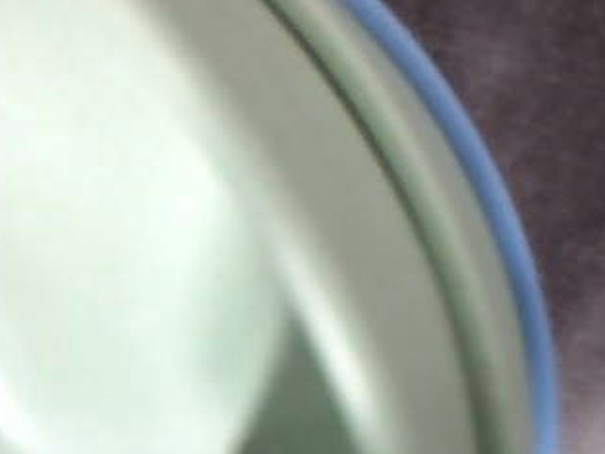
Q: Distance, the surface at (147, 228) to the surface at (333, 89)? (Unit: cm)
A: They're about 5.4 cm apart.
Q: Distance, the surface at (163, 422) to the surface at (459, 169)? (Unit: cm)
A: They're about 7.1 cm apart.
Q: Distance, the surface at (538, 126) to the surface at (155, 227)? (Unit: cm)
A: They're about 6.4 cm apart.
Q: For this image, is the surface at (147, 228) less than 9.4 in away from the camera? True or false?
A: True
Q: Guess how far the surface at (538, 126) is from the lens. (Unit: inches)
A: Close to 5.6 in.
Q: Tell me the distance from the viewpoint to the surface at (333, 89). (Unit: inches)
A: About 3.6 in from the camera.
